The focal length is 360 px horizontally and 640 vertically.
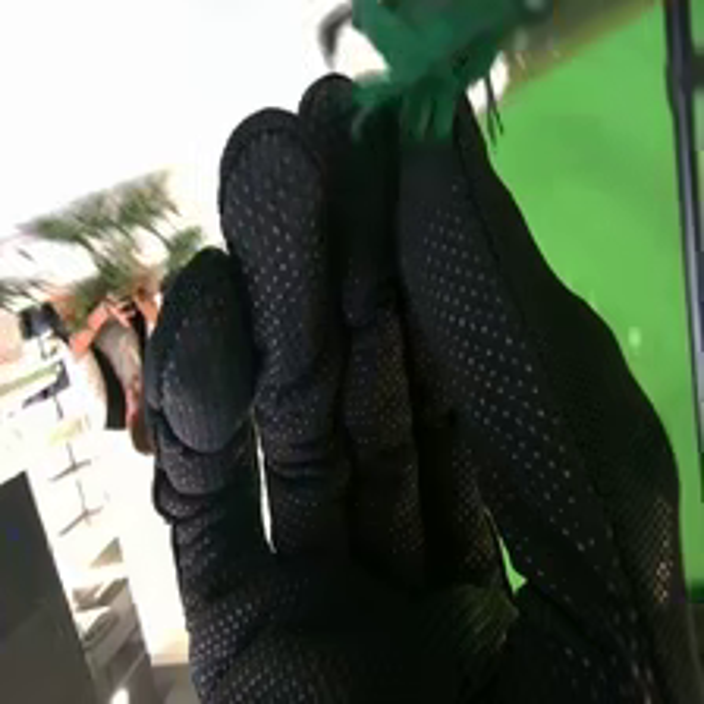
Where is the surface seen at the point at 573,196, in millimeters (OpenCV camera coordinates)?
(703, -278, 1136)

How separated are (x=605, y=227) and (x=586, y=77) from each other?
0.889 ft

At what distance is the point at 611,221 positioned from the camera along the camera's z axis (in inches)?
44.01

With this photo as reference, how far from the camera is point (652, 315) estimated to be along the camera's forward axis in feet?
3.68

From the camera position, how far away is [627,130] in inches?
42.28

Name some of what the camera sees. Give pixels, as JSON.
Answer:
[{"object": "green sprig", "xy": [422, 55]}]

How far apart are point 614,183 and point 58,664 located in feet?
5.25

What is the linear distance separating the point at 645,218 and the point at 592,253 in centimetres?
15.3

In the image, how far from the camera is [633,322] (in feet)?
3.73

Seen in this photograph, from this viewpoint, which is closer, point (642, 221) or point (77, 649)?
point (77, 649)

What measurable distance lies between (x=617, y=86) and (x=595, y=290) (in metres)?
0.35

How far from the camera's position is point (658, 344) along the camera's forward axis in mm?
1126

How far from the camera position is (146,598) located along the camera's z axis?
336.8 cm

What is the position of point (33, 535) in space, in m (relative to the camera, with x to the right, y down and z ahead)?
(-0.650, 0.212, 0.711)

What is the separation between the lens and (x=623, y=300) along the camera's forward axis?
1135 mm

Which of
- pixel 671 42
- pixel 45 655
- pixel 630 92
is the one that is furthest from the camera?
pixel 630 92

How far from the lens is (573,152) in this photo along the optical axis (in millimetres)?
1120
